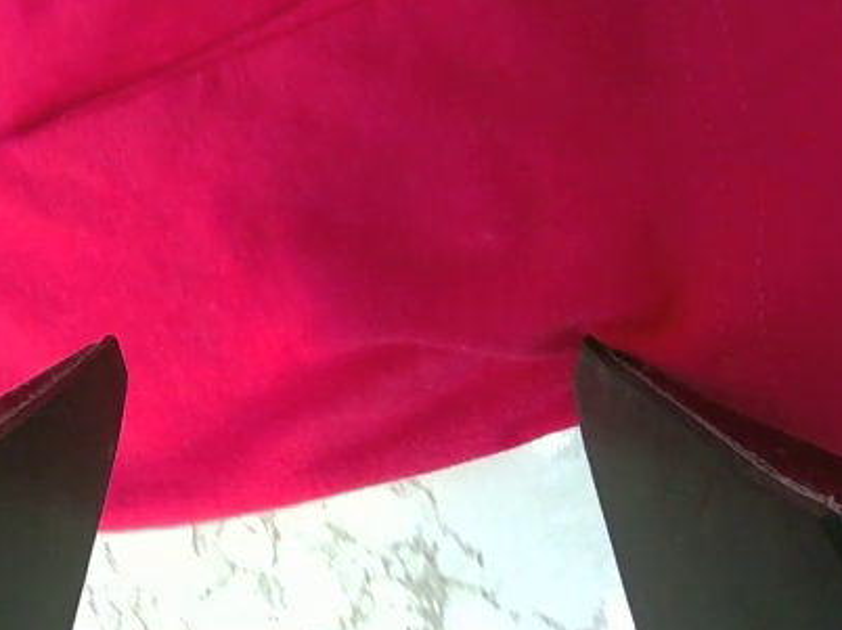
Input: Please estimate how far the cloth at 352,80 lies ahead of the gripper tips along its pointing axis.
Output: Around 0.040 meters.
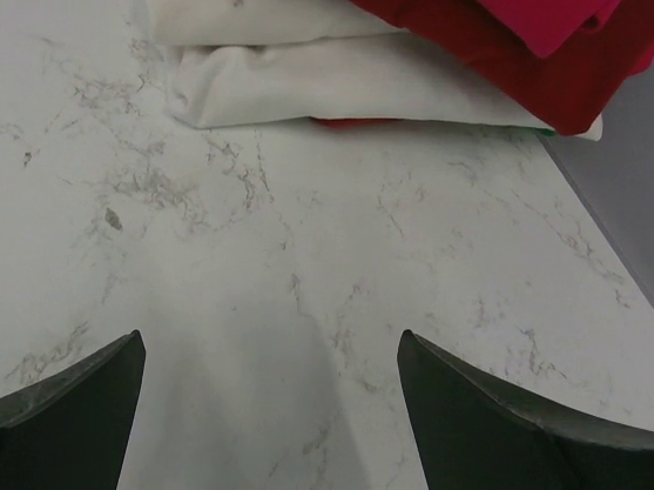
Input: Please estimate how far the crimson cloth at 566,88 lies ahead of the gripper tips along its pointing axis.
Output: Around 0.120 meters.
